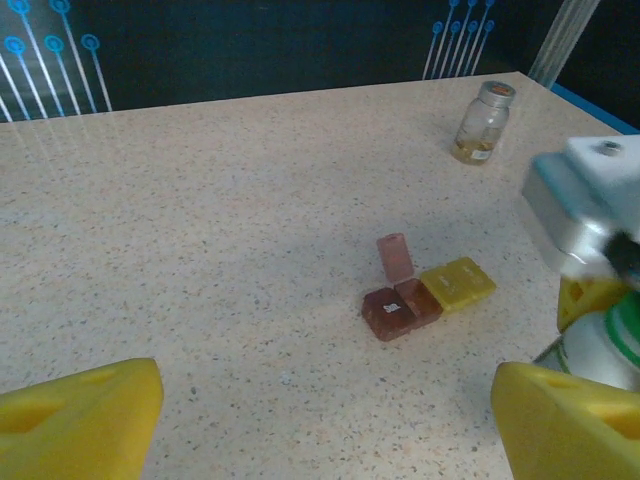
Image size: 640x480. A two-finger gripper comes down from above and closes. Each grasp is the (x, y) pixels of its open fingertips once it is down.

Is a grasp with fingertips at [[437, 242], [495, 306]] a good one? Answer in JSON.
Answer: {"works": false, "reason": "off_balance"}

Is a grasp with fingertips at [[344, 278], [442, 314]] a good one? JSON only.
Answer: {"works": false, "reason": "finger_hits_object"}

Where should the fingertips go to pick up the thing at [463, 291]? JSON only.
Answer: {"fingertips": [[376, 258], [428, 332]]}

